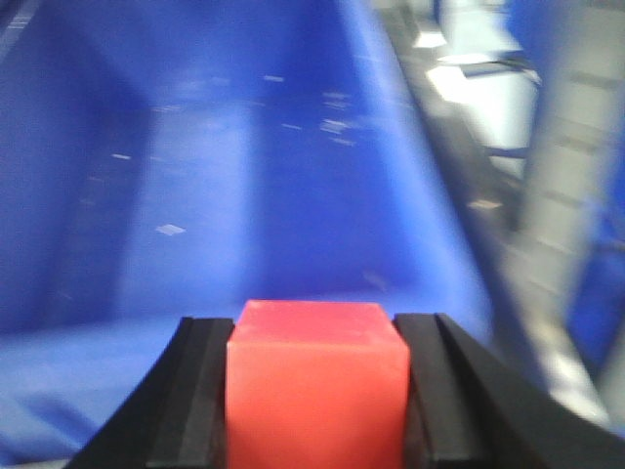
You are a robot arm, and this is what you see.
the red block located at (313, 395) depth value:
8.9 cm.
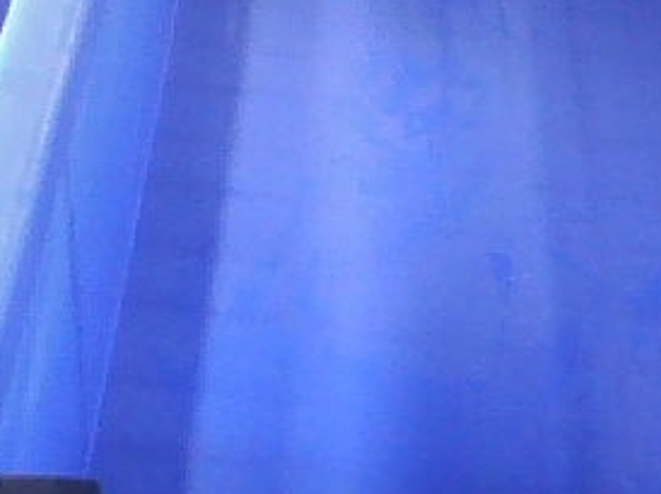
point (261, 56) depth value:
53.9 cm.
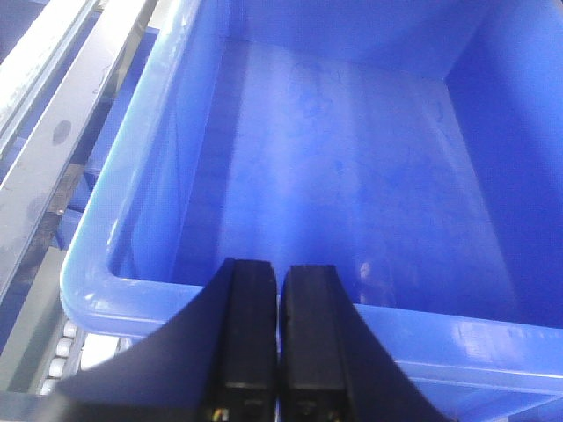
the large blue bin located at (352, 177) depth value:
45.5 cm.
